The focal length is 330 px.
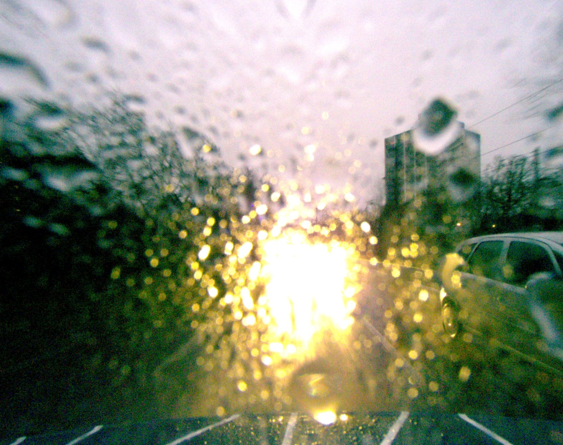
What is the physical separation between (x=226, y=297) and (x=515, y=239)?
45.5 m

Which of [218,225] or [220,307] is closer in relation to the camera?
[220,307]

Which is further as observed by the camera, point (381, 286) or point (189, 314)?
point (381, 286)

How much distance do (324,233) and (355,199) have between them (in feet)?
67.4

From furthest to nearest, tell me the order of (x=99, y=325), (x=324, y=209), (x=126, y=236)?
(x=324, y=209) > (x=126, y=236) > (x=99, y=325)

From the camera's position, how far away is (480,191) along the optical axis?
44267 mm

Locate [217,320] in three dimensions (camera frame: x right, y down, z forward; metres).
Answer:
(-1.47, 2.26, 7.46)

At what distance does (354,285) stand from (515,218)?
4093 centimetres

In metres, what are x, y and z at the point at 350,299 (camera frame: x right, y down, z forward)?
(2.01, 2.23, 9.23)

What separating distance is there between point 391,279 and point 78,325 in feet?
36.1

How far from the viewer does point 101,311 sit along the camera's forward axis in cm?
775

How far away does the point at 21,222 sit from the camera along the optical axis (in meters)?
11.3

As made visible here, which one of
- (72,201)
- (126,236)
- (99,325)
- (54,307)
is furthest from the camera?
(126,236)

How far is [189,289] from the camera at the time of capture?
1114 centimetres

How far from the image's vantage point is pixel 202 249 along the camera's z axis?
2232cm

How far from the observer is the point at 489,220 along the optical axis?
54.7 metres

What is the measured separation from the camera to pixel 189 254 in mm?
18792

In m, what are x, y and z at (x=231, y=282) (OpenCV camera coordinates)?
(-2.09, 2.56, 13.80)

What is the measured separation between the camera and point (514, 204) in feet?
137

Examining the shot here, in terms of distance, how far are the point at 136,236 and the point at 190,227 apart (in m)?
7.16

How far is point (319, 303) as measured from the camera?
8706 millimetres

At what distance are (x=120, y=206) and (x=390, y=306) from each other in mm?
15049

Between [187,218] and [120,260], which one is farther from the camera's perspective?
[187,218]
